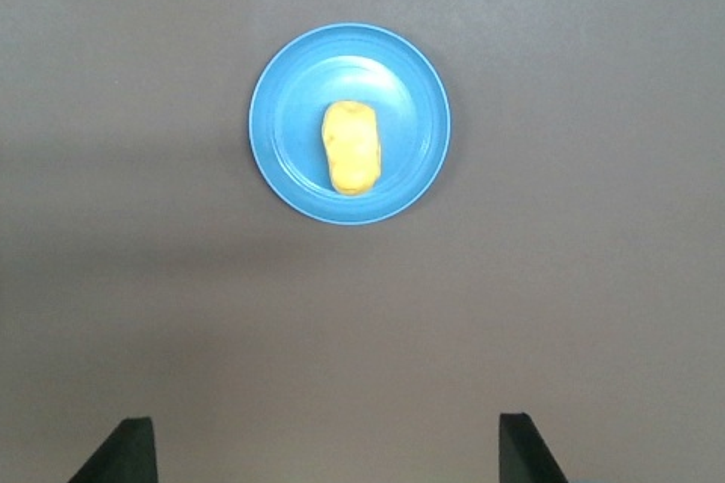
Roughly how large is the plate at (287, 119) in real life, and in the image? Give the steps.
Physical size ≈ 19.6 cm
Edges: (350, 23), (350, 224)
Size in the image = 224 − 23 = 201 px
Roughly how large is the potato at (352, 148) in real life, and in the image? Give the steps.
Physical size ≈ 8.7 cm
Edges: (345, 102), (359, 193)
Size in the image = √((359 − 345)² + (193 − 102)²) = 92 px
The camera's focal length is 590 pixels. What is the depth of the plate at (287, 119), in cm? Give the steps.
Distance from the camera = focal length × physical size / size in the image = 590 × 19.6 / 201 = 57.5 cm
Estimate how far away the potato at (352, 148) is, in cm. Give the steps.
Distance from the camera = focal length × physical size / size in the image = 590 × 8.7 / 92 = 55.8 cm
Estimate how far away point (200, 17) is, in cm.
56.6
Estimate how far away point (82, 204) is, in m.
0.608
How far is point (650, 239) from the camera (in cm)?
62.8
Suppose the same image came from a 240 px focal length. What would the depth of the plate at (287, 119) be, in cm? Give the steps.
Distance from the camera = focal length × physical size / size in the image = 240 × 19.6 / 201 = 23.4 cm
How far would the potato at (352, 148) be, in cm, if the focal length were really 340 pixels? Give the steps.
Distance from the camera = focal length × physical size / size in the image = 340 × 8.7 / 92 = 32.2 cm
